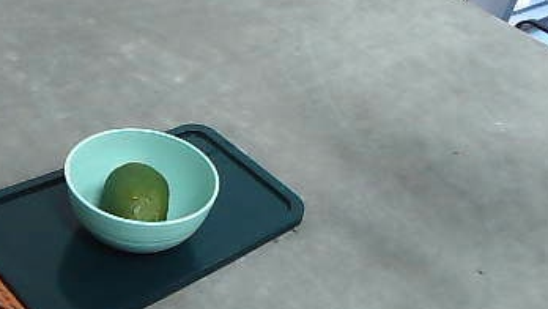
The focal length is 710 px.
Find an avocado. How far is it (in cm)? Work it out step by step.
Location: (134, 191)
Edge pixels: (103, 192), (167, 192)
Apparent size = 167 - 103 = 64 px
Real size ≈ 5.2 cm
Depth = focal length · real size / apparent size = 710 · 5.2 / 64 = 57.7 cm
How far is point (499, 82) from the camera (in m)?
0.92
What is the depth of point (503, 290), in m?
0.62
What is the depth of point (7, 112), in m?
0.69
